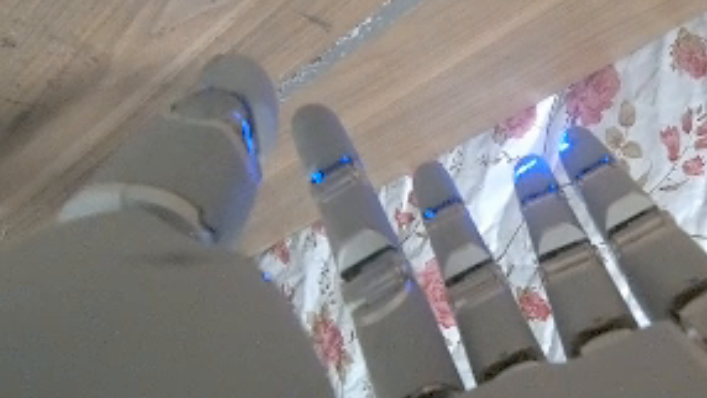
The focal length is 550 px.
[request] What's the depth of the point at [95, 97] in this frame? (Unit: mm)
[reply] Around 385 millimetres
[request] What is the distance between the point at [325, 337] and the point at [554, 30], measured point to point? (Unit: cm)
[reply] Around 49.3 centimetres
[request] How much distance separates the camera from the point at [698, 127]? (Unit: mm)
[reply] Around 443 millimetres
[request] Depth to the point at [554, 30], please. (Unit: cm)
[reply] Around 42.7 centimetres
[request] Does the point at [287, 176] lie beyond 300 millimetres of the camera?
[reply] Yes
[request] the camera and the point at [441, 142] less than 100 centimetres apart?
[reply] Yes
